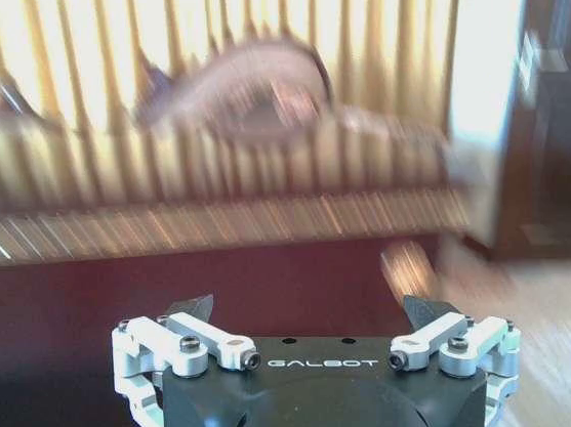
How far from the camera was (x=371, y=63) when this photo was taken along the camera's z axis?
2.218 meters

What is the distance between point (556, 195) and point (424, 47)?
41.06 inches

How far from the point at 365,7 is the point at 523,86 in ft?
3.220

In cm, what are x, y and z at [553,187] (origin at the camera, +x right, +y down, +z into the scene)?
(109.1, -10.5, 160.8)

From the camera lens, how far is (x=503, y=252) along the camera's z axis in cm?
168.6

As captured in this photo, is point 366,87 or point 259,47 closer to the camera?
point 259,47

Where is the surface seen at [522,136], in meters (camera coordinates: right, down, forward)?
(0.935, -0.304, 1.559)

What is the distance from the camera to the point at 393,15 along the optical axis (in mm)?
2107

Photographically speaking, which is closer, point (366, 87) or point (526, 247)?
point (526, 247)

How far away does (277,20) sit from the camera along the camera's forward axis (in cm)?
207.1

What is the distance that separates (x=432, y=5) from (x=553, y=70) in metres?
0.863

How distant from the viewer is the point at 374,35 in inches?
85.12

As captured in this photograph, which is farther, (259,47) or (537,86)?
(259,47)

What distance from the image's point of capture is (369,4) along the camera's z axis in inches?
82.40

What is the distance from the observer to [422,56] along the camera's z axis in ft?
7.079

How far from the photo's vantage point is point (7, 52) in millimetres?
2038

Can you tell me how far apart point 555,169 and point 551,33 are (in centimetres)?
51.9

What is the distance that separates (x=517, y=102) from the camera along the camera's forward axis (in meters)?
1.525

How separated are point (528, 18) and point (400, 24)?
2.600 ft

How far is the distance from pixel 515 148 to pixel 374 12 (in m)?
1.067

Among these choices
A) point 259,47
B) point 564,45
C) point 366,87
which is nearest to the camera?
point 564,45

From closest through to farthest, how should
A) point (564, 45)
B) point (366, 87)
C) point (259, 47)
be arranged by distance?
point (564, 45), point (259, 47), point (366, 87)

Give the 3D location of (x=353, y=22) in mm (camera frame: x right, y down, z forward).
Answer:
(363, -1029, 2129)
